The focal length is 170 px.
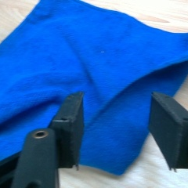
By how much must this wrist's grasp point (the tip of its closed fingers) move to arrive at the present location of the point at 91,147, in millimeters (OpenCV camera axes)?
(-17, 38, 30)

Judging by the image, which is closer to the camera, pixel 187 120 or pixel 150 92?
pixel 187 120

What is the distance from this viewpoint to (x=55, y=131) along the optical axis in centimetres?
7.3

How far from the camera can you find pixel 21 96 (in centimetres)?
18.3

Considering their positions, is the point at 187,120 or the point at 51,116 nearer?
the point at 187,120

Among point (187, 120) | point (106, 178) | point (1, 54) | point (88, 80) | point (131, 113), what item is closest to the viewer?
point (187, 120)

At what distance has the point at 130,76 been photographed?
178 millimetres

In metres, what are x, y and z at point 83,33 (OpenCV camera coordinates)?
(-0.014, -0.081, 0.231)

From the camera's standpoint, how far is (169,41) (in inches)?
7.80

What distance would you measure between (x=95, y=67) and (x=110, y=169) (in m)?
0.11

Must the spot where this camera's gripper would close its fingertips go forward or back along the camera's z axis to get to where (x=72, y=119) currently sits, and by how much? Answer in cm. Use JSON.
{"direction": "back", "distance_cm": 3.8}

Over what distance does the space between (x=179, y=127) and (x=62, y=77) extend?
14.6cm

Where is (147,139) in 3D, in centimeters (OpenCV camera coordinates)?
(4.5, 3.8, 14.1)

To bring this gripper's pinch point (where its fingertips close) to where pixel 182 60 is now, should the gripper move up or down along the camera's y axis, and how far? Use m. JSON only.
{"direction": "up", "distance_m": 0.041}

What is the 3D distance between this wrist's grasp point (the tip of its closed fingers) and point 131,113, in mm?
48

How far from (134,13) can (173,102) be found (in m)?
0.21

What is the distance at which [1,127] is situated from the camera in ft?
0.56

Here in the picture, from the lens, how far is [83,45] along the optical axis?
0.22m

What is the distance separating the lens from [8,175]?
6.3cm

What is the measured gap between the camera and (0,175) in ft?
0.21

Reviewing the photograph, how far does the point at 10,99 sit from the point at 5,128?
0.104ft

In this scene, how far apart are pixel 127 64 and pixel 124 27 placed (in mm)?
65

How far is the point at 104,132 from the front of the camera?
5.83 inches

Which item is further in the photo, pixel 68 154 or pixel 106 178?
pixel 106 178

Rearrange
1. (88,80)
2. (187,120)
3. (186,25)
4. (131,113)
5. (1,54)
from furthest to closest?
(1,54) → (186,25) → (88,80) → (131,113) → (187,120)

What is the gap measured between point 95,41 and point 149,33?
69mm

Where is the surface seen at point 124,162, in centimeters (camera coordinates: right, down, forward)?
(2.5, 5.4, 13.3)
